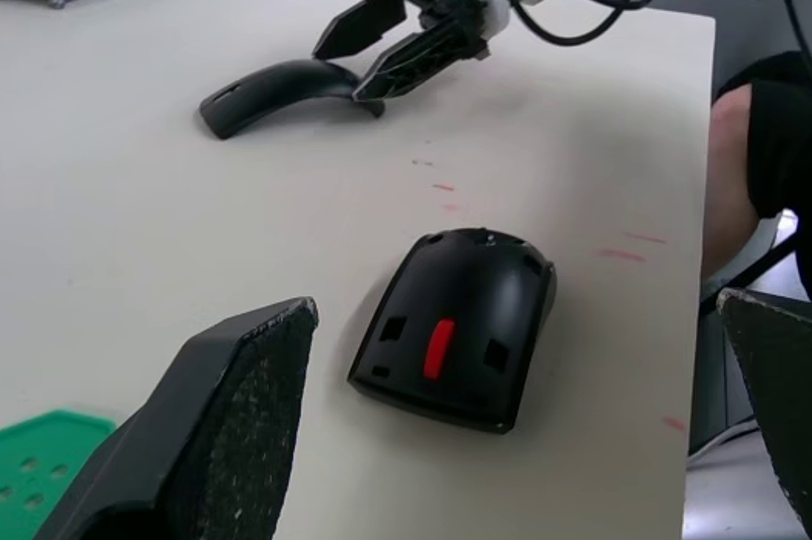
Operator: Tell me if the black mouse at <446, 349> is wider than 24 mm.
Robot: yes
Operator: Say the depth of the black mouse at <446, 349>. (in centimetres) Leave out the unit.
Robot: 19.7
